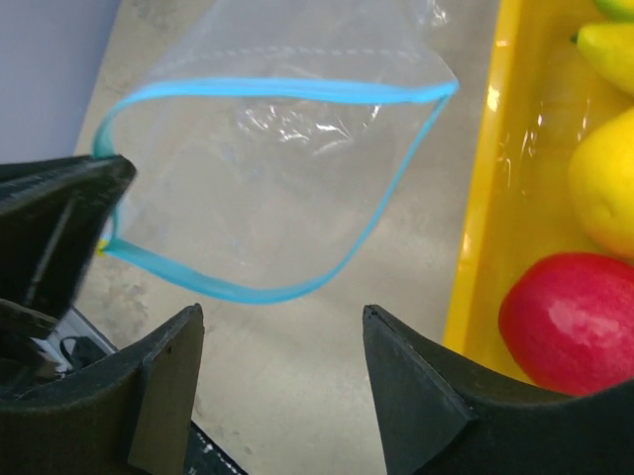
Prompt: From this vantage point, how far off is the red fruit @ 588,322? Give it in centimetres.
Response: 19.7 centimetres.

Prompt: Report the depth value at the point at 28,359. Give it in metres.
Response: 0.157 metres.

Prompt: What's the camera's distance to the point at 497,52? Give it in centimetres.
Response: 24.5 centimetres.

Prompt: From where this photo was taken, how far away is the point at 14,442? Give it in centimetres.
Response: 4.6 centimetres.

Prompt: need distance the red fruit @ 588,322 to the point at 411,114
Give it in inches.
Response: 7.7 inches.

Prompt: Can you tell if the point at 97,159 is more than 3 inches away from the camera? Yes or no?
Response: Yes.

